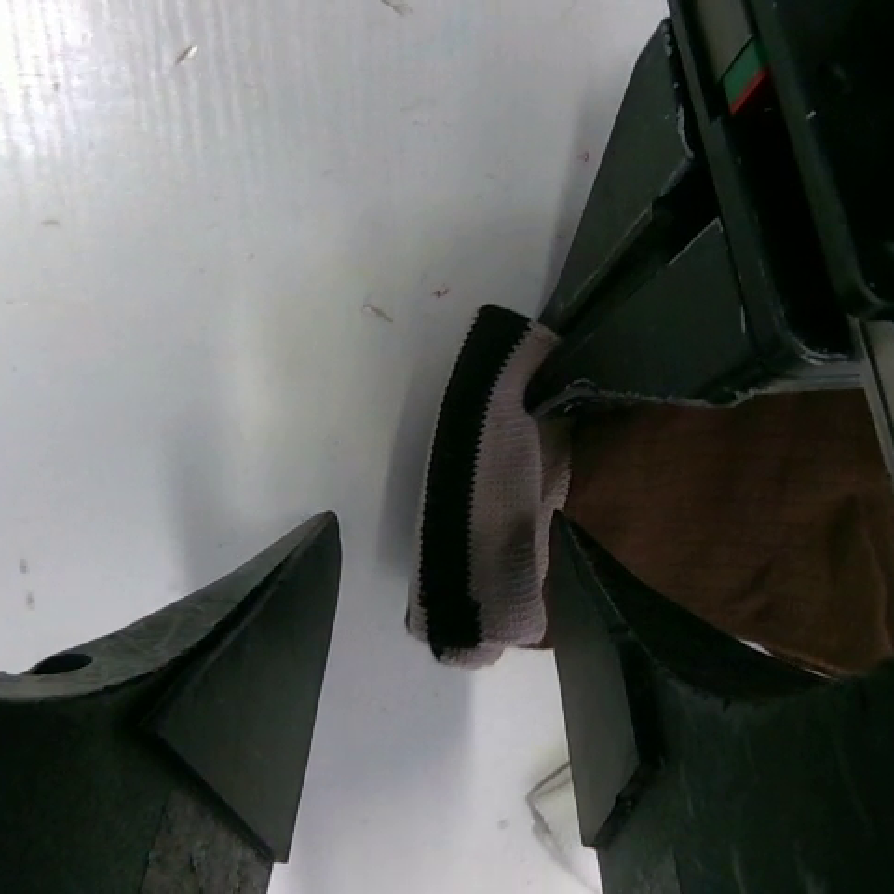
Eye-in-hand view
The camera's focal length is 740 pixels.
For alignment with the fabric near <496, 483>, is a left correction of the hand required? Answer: No
